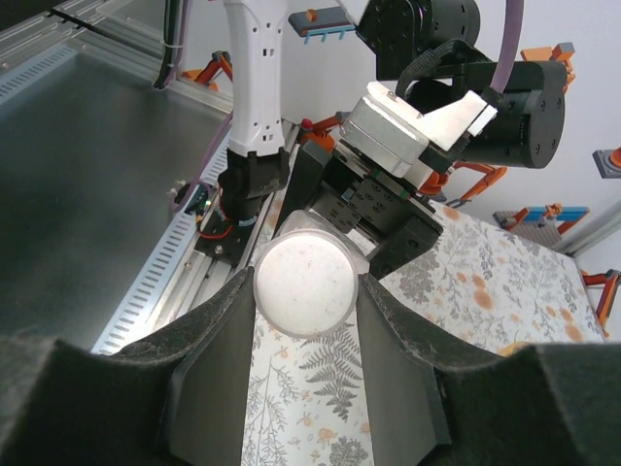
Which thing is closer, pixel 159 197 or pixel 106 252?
pixel 106 252

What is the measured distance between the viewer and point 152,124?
2.323 feet

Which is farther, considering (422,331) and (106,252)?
(106,252)

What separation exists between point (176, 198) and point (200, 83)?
348 mm

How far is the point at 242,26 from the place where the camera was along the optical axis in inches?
16.92

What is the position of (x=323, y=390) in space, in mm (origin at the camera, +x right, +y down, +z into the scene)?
(17, 209, 504)

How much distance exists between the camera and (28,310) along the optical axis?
44.8 centimetres

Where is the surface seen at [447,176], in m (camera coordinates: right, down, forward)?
(0.316, -0.131, 0.879)

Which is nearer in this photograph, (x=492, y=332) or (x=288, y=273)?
(x=288, y=273)

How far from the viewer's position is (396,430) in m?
0.082

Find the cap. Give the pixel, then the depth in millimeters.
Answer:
(302, 282), 138 millimeters

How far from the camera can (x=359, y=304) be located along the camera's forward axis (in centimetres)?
14.7

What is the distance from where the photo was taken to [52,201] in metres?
0.544

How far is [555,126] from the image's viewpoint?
24.9cm

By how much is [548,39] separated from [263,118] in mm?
523

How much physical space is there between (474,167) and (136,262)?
2.325 feet

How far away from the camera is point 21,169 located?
0.559 metres

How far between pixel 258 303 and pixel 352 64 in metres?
0.703
